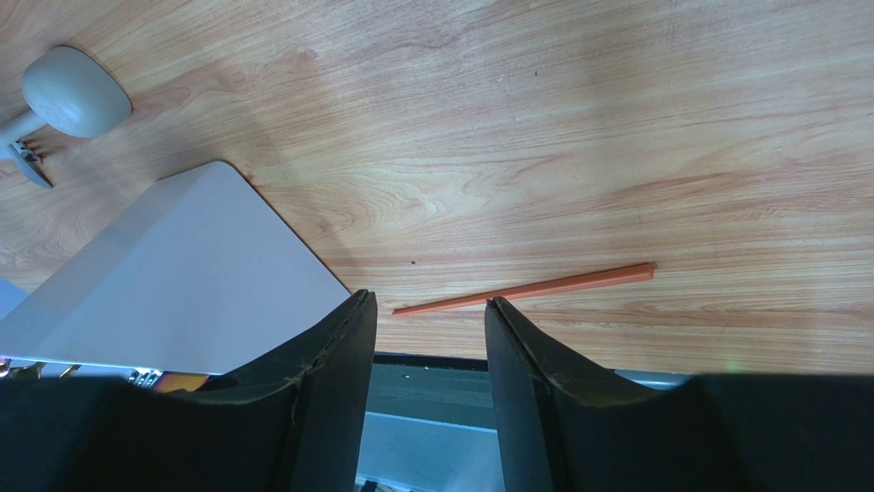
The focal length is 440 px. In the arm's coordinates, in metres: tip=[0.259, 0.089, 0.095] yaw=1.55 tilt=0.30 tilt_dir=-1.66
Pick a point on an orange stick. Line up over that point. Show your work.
Orange stick: at (629, 274)
Where the gripper would land: (484, 149)
Offset right in the picture ≈ 0.082 m
Offset up in the picture ≈ -0.059 m
Picture right, in the arm's axes = (cos(yaw), sin(yaw)) = (cos(1.55), sin(1.55)) = (0.021, 1.000)
Picture up, in the arm's axes = (-sin(yaw), cos(yaw)) = (-1.000, 0.021)
Move = offset right · picture right + offset up · picture up = 0.082 · (0.021, 1.000) + (-0.059) · (-1.000, 0.021) = (0.061, 0.081) m
New position = tip + move = (0.259, 0.089) + (0.061, 0.081) = (0.320, 0.170) m
Length of the move = √(0.061² + 0.081²) = 0.101 m
Already lined up (within 0.02 m)? 0.101 ≥ 0.02, so no
